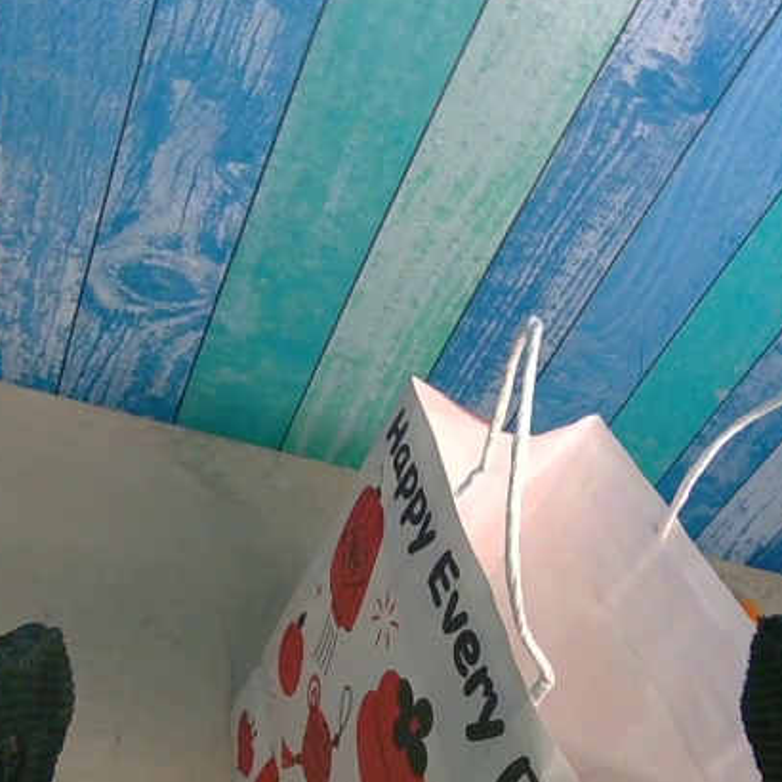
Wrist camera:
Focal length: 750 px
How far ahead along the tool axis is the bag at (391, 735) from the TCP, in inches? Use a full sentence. Depth-wise, along the approach, the bag at (391, 735) lies in front of the fingers by 4.3 inches.
